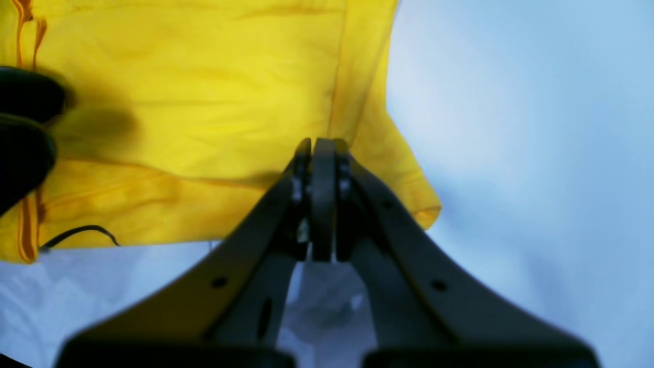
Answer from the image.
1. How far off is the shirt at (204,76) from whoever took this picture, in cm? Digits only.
15.2
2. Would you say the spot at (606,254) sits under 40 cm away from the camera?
yes
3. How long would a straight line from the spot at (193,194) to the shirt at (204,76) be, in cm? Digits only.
6.5
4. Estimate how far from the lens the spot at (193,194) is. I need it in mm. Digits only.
160
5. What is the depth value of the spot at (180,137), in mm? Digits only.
156
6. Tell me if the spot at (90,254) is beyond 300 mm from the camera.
no
